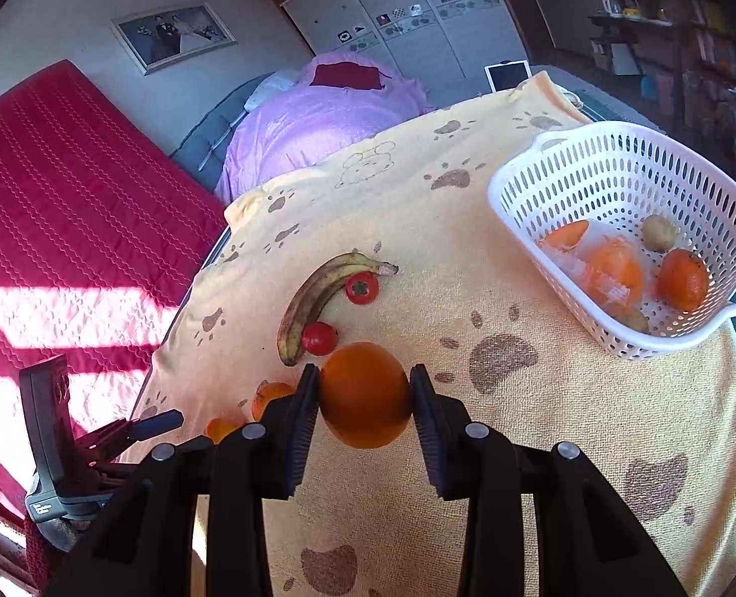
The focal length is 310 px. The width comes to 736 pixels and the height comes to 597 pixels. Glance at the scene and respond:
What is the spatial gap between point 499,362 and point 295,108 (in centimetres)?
138.7

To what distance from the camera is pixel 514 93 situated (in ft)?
1.217

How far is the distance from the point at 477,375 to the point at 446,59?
380.2 cm

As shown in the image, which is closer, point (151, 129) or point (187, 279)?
point (187, 279)

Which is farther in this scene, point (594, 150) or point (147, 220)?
point (147, 220)

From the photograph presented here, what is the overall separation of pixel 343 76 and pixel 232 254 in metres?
1.641

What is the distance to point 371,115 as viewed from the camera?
1067 millimetres

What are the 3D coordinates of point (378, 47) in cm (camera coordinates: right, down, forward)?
(13.9, -289.7, 270.8)

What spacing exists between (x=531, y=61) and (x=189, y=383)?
410.9cm

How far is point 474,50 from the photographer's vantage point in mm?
2483

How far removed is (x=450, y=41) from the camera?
8.106 ft

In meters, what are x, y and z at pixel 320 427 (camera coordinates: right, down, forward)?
(-0.035, 0.094, 0.211)

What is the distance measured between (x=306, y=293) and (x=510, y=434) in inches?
8.04

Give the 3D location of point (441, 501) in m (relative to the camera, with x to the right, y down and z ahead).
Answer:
(0.041, 0.113, 0.141)

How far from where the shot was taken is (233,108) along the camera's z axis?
154.7cm

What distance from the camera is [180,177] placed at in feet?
3.399

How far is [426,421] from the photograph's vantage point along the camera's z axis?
0.092 metres

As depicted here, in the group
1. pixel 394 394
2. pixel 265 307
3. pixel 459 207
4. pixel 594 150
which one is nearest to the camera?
pixel 394 394

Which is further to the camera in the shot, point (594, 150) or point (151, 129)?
point (151, 129)

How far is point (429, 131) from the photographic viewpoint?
42.7 centimetres

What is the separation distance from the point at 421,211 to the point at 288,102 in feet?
4.338

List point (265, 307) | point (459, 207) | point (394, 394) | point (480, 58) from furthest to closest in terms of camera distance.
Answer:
1. point (480, 58)
2. point (265, 307)
3. point (459, 207)
4. point (394, 394)

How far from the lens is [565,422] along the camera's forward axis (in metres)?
0.134
